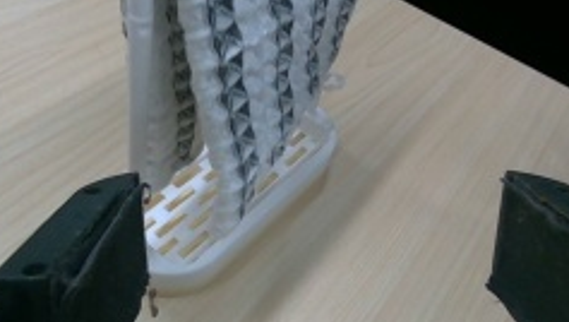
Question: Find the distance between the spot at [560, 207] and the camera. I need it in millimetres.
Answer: ~83 millimeters.

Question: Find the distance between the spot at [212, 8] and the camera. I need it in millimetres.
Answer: ~151 millimeters.

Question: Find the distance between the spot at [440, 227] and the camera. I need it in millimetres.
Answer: ~341 millimeters.

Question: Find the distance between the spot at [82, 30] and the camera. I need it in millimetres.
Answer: ~407 millimeters.

